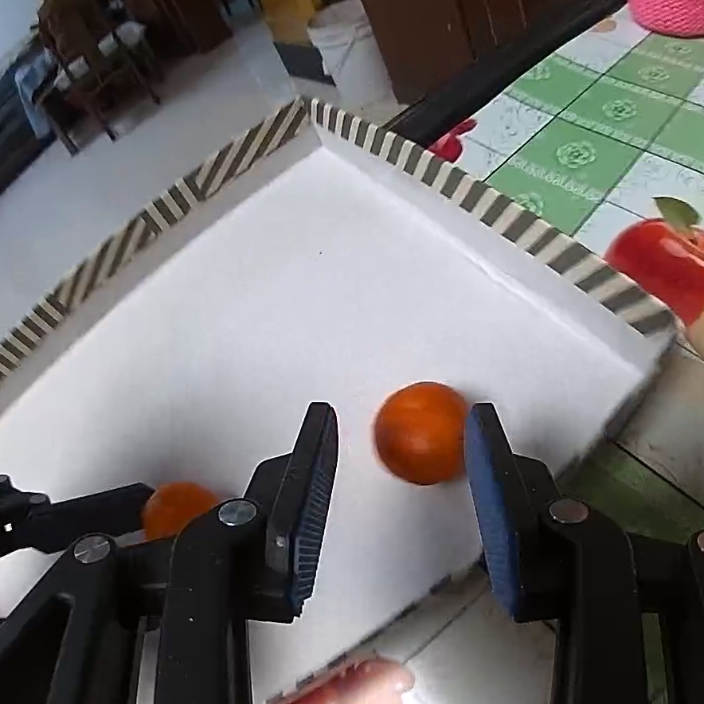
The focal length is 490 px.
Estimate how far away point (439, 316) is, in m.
0.19
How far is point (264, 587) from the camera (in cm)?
6.6
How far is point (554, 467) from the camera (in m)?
0.15
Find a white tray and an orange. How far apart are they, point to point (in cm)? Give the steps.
White tray: at (333, 273), depth ≈ 22.0 cm
Orange: at (421, 417), depth ≈ 14.7 cm
Gap in the image plane ≈ 5.9 cm
Depth gap = 22.0 - 14.7 = 7.3 cm
Straight-line distance = sqrt(gap in the image plane^2 + depth gap^2) = sqrt(5.9^2 + 7.3^2) = 9.4 cm
